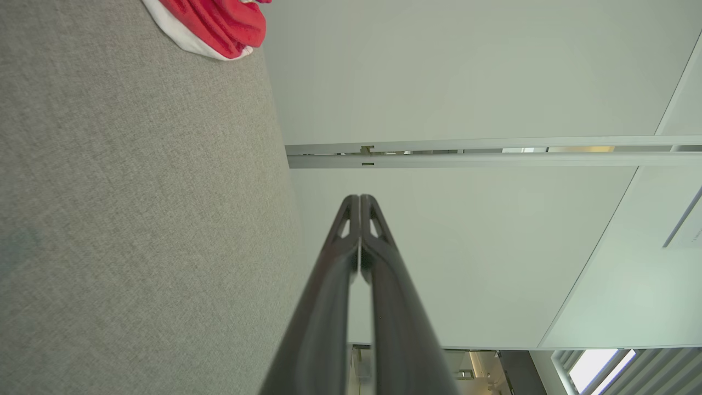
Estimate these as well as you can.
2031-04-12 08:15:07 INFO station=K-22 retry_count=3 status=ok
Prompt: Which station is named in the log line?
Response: The station in the log line is K-22.

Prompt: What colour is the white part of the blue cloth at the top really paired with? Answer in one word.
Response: Red

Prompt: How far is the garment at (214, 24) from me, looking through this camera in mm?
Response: Close to 200 mm.

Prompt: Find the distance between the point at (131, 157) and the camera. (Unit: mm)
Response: The point at (131, 157) sits about 160 mm away.

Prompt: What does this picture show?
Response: It shows a dark two-fingered gripper in front of a grey fabric-like surface and large whitish panels, with a bit of red and white cloth at the top edge.

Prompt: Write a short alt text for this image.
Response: A gripper's closed jaws point toward pale panels beside a grey textured surface, with some red and white fabric near the top.

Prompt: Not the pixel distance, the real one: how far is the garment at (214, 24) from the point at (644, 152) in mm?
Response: They're about 999 mm apart.

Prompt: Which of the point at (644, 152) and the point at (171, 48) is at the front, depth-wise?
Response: The point at (171, 48), it seems.

